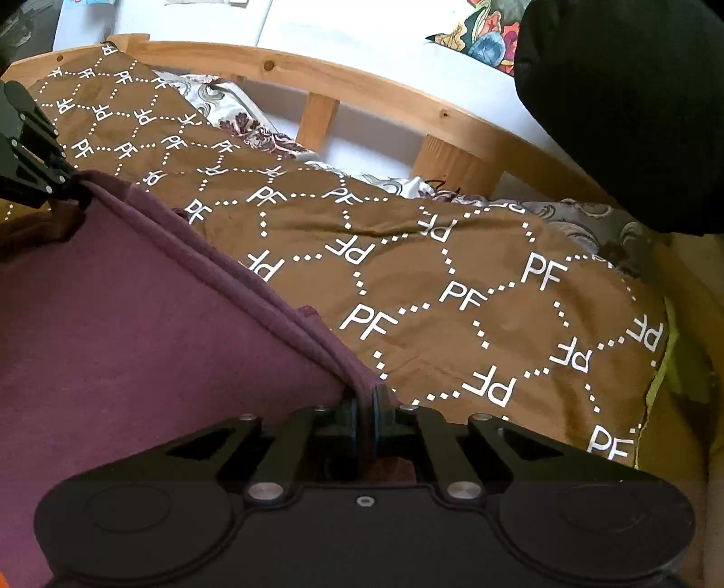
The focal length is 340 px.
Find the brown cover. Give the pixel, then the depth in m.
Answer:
(452, 289), 0.251 m

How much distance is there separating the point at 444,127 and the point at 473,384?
1.149 feet

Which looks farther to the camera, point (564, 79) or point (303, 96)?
point (303, 96)

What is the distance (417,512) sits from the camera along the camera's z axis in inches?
2.01

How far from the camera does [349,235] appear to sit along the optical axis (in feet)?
0.916

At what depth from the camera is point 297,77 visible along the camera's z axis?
40.7 centimetres

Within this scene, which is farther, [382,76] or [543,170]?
[382,76]

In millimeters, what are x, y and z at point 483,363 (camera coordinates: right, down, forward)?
(79, 34, 218)

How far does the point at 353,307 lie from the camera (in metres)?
0.249

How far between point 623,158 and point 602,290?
102mm

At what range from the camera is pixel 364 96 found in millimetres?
403

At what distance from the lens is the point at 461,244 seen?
265 mm

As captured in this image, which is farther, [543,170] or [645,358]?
[543,170]

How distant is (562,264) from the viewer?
0.228 meters

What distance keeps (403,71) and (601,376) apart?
0.477m

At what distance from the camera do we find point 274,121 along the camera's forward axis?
475 millimetres

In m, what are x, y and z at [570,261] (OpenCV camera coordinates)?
(0.159, -0.040, 0.228)

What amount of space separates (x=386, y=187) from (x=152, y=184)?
0.267m

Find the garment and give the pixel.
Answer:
(135, 326)
